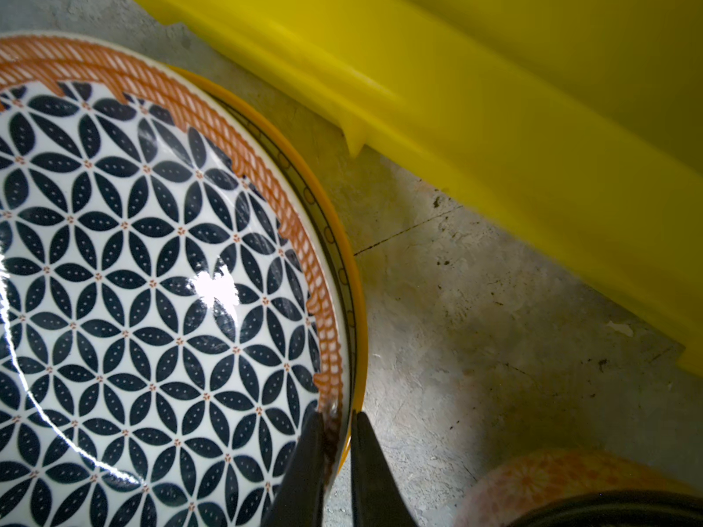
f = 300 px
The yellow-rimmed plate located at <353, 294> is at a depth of 9.7 centimetres.
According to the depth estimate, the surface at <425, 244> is 13.9 centimetres from the camera.
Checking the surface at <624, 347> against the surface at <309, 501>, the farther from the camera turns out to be the surface at <624, 347>.
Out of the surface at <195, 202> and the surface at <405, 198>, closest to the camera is the surface at <195, 202>.
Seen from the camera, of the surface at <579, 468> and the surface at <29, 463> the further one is the surface at <29, 463>.
